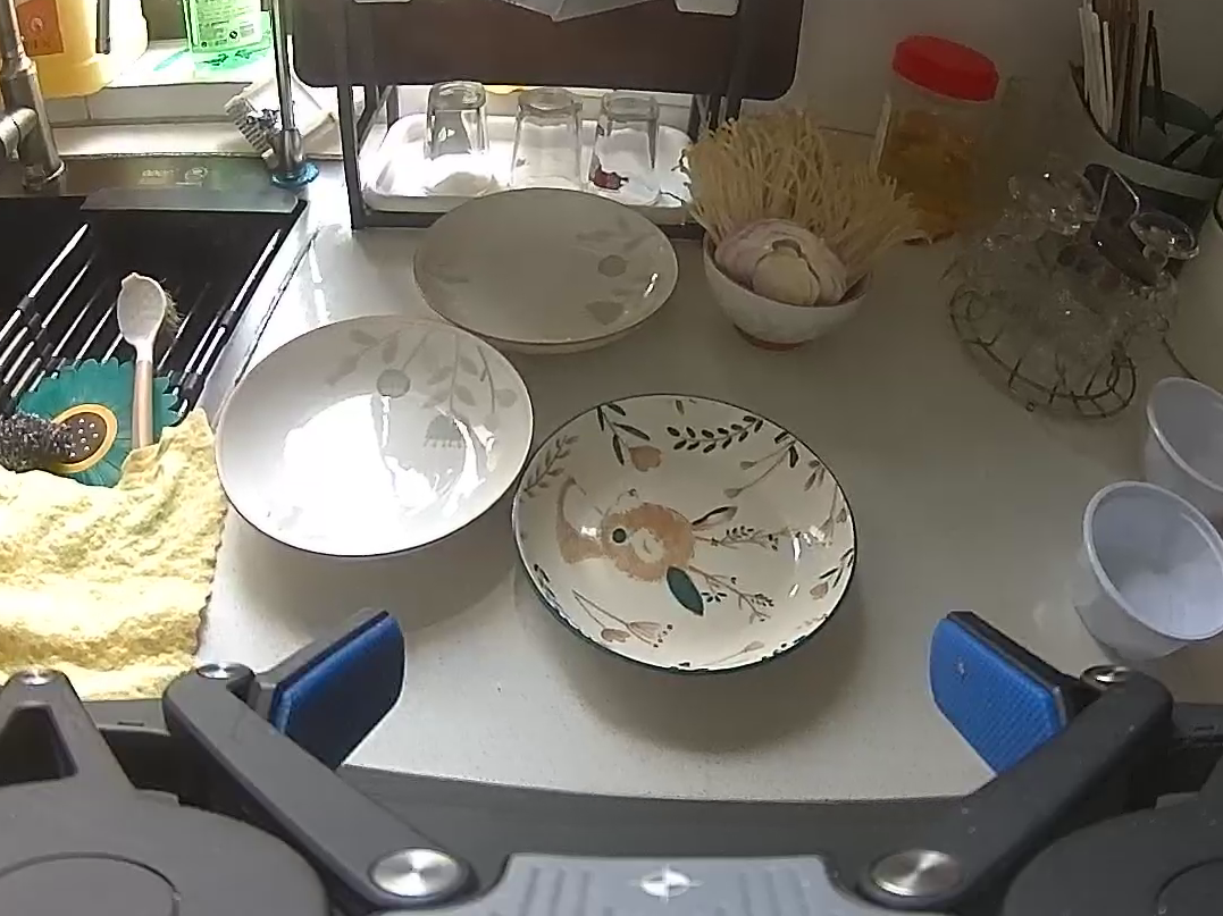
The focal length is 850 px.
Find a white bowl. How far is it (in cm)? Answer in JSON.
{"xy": [1154, 573], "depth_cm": 49.2}
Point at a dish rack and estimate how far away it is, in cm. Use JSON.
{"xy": [446, 31], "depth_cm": 59.0}
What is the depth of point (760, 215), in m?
0.559
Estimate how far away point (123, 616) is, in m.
0.373
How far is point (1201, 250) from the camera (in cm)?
62.1
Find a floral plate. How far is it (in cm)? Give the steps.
Pixel: (686, 537)
Edges: (526, 470), (841, 596)
Apparent span = √((841 − 526)² + (596 − 470)²) = 339 px
True span ≈ 18.0 cm
Depth = focal length × true span ÷ apparent span = 850 × 18.0 ÷ 339 = 45.1 cm
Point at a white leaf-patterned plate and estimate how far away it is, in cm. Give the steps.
Pixel: (535, 266)
Edges: (413, 270), (677, 270)
Apparent span = 677 − 413 = 264 px
True span ≈ 18.3 cm
Depth = focal length × true span ÷ apparent span = 850 × 18.3 ÷ 264 = 58.9 cm
